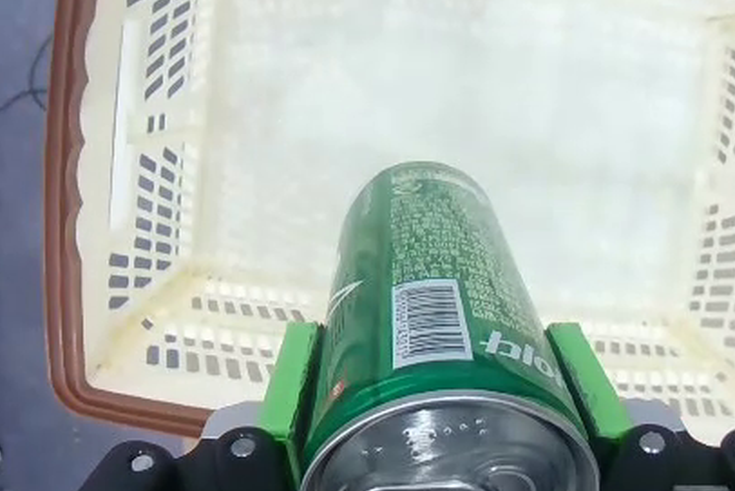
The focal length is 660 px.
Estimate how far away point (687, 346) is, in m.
0.420
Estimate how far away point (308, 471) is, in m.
0.096
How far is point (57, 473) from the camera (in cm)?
145.3
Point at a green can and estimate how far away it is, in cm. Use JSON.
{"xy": [439, 332], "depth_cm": 11.1}
